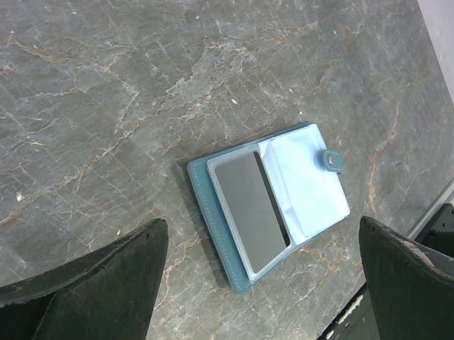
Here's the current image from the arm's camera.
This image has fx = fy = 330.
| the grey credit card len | 8.5 cm |
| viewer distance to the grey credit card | 26.1 cm |
